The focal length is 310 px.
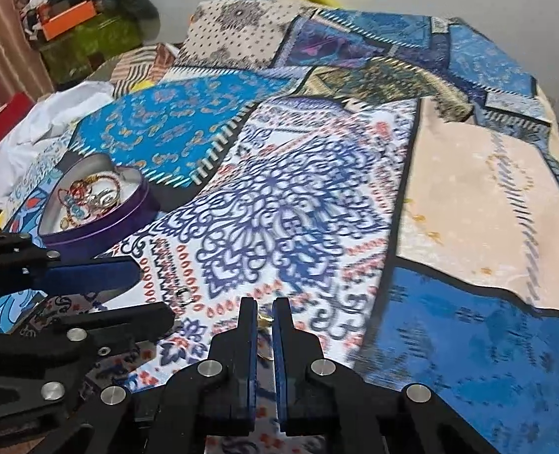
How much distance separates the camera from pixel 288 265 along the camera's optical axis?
153 millimetres

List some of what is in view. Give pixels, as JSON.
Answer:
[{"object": "gold ring", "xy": [265, 320]}]

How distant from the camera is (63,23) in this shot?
3.142 ft

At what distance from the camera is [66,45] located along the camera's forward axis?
1.086m

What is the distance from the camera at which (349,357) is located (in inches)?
4.82

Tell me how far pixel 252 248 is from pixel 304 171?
6.0cm

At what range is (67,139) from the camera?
0.320 m

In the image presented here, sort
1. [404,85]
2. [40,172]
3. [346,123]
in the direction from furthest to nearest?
[404,85] > [40,172] > [346,123]

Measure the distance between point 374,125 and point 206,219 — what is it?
140 mm

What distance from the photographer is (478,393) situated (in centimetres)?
10.1

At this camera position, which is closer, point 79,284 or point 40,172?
point 79,284

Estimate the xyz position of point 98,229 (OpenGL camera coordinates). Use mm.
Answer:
(-131, -1, -196)

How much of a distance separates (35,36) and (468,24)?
6.239 ft

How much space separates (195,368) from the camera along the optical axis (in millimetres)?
76

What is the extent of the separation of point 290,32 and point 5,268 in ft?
2.004

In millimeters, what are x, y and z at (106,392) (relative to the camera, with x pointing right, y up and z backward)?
(-44, -43, -61)

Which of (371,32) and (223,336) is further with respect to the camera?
(371,32)

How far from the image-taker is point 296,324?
0.135 metres
